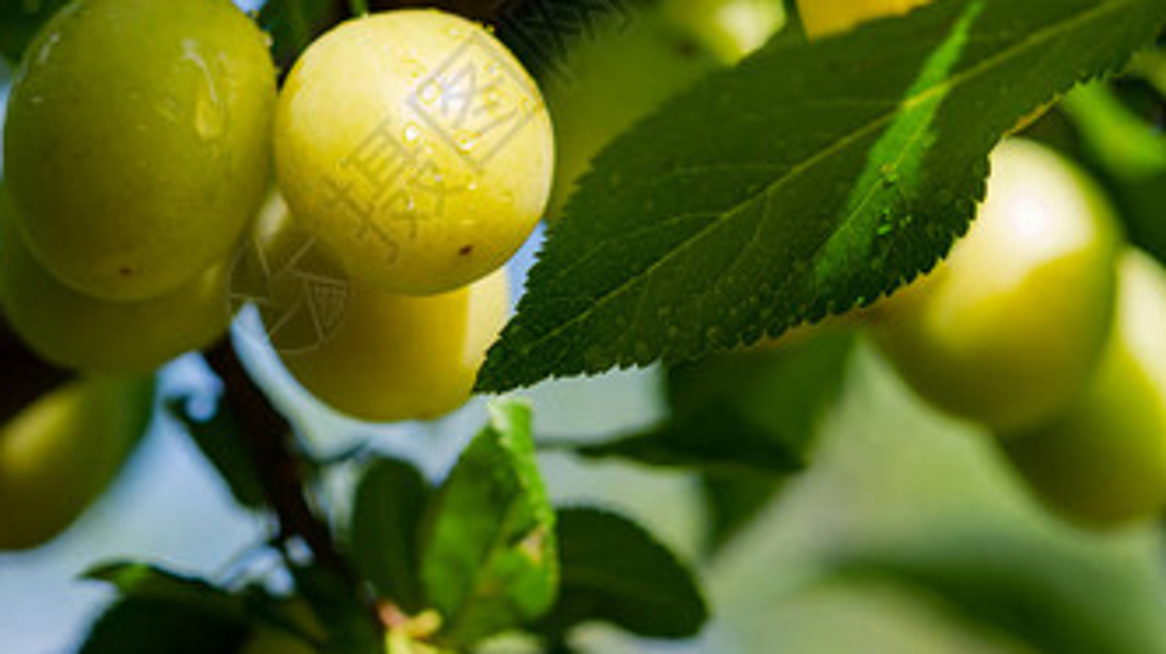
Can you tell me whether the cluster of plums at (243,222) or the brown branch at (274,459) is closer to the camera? The cluster of plums, I think.
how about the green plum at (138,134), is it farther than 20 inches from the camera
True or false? False
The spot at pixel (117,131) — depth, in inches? About 10.7 inches.
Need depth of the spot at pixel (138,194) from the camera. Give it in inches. The camera is 10.7 inches from the spot at pixel (138,194).
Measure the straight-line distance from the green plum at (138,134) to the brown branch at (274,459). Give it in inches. Roughly 4.0 inches.
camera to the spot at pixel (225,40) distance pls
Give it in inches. It's roughly 10.9 inches from the lens.
